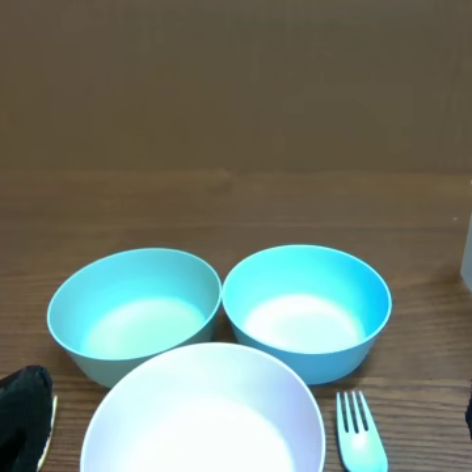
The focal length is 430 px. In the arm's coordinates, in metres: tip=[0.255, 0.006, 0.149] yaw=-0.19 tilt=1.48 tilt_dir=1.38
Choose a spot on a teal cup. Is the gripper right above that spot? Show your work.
Teal cup: pixel (133, 308)
Spot straight below the gripper: below the image
Error right in the image ≈ -0.107 m
Error up in the image ≈ 0.205 m
Image right, in the arm's axes = (cos(yaw), sin(yaw)) = (cos(-0.19), sin(-0.19)) = (0.982, -0.189)
Image up, in the arm's axes = (-sin(yaw), cos(yaw)) = (0.189, 0.982)
Move = error right · image right + error up · image up = -0.107 · (0.982, -0.189) + 0.205 · (0.189, 0.982) = (-0.066, 0.222) m
New position = tip + move = (0.255, 0.006) + (-0.066, 0.222) = (0.189, 0.228) m
Length of the move = √((-0.066)² + 0.222²) = 0.232 m
Lined up (within 0.02 m)? 0.232 ≥ 0.02, so no
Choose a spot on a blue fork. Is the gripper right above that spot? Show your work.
Blue fork: pixel (359, 446)
Spot straight below the gripper: below the image
Error right in the image ≈ 0.058 m
Error up in the image ≈ 0.084 m
Image right, in the arm's axes = (cos(yaw), sin(yaw)) = (cos(-0.19), sin(-0.19)) = (0.982, -0.189)
Image up, in the arm's axes = (-sin(yaw), cos(yaw)) = (0.189, 0.982)
Move = error right · image right + error up · image up = 0.058 · (0.982, -0.189) + 0.084 · (0.189, 0.982) = (0.073, 0.072) m
New position = tip + move = (0.255, 0.006) + (0.073, 0.072) = (0.328, 0.078) m
Length of the move = √(0.073² + 0.072²) = 0.103 m
Lined up (within 0.02 m)? 0.103 ≥ 0.02, so no
